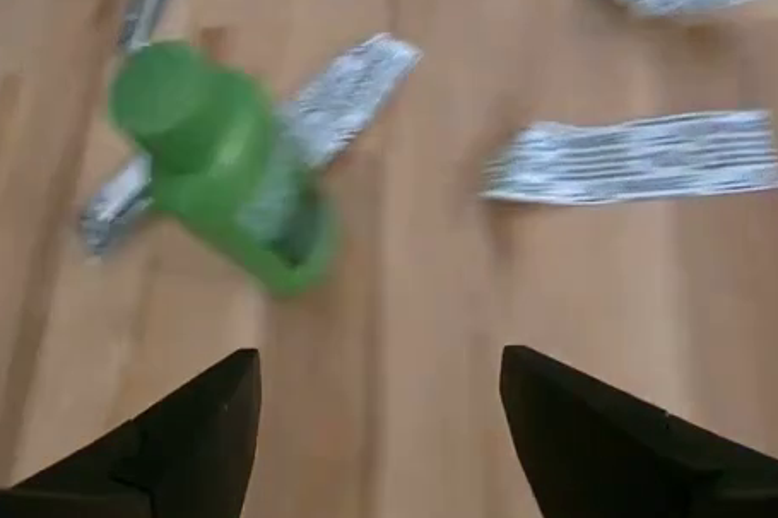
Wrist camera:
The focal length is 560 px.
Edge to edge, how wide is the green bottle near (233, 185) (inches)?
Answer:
Just about 1.4 in.
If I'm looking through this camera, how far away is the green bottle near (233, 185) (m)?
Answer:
0.124 m or so.
